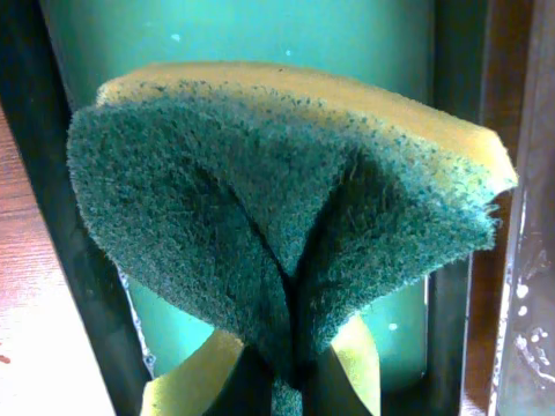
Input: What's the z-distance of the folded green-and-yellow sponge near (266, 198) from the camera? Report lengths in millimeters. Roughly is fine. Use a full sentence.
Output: From the lens, the folded green-and-yellow sponge near (266, 198) is about 65 millimetres away.
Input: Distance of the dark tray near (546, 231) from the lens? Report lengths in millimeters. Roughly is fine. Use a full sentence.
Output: The dark tray near (546, 231) lies at roughly 203 millimetres from the camera.
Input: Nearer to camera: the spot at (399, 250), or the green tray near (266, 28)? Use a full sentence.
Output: Of the spot at (399, 250) and the green tray near (266, 28), the one in front from the camera's view is the spot at (399, 250).
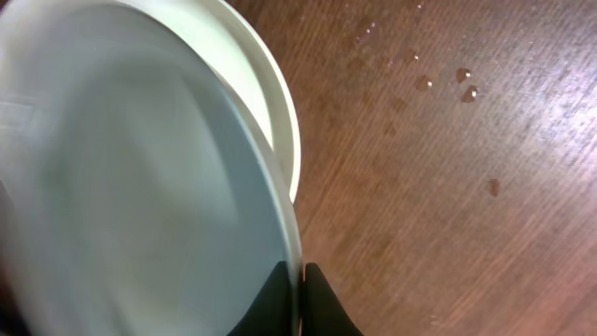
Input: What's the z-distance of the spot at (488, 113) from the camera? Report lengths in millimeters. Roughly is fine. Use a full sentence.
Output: From the lens, the spot at (488, 113) is about 156 millimetres away.
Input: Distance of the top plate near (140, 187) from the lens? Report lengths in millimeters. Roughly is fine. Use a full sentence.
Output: The top plate near (140, 187) lies at roughly 113 millimetres from the camera.
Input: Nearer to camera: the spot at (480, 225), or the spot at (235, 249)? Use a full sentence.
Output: Of the spot at (480, 225) and the spot at (235, 249), the one in front from the camera's view is the spot at (235, 249).
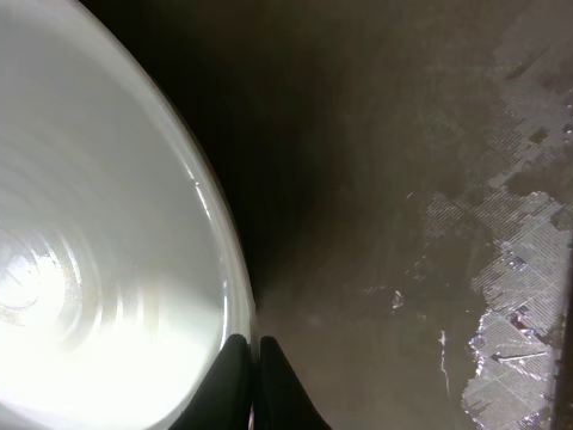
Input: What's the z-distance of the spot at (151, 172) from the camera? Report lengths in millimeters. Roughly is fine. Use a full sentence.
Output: From the lens, the spot at (151, 172) is about 96 millimetres away.
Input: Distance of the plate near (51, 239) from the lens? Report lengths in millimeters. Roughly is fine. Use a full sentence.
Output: The plate near (51, 239) lies at roughly 108 millimetres from the camera.
